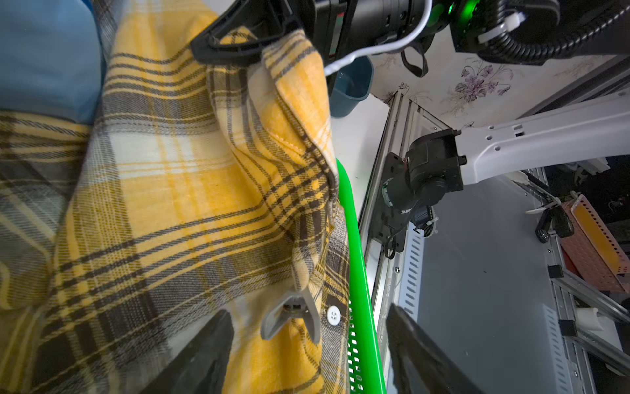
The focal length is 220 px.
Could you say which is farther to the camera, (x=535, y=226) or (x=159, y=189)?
(x=535, y=226)

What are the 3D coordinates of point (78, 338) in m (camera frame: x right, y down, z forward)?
(-0.120, 0.069, 0.113)

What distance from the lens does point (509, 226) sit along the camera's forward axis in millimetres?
559

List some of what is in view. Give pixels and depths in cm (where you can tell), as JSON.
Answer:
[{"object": "white button", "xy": [333, 315], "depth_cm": 17.3}, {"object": "small grey plastic clothespin", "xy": [291, 313]}]

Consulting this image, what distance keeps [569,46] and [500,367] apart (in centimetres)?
47.0

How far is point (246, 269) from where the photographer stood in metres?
0.151

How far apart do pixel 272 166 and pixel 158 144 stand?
0.086 metres

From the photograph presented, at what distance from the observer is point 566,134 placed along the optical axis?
25.2cm

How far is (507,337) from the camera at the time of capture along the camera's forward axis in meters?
0.421

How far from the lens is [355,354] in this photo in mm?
229

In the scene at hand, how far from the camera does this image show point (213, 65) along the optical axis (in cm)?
14.9

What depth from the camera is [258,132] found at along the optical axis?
0.122 metres

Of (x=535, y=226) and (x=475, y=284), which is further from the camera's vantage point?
(x=535, y=226)

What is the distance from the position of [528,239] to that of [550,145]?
0.447 meters

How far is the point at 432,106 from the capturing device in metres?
0.607

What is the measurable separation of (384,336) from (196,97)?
14.65 inches

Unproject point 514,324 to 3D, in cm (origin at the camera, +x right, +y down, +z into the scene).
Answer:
(40.6, 24.3, 43.9)

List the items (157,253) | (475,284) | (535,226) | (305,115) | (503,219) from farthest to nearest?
1. (535,226)
2. (503,219)
3. (475,284)
4. (157,253)
5. (305,115)
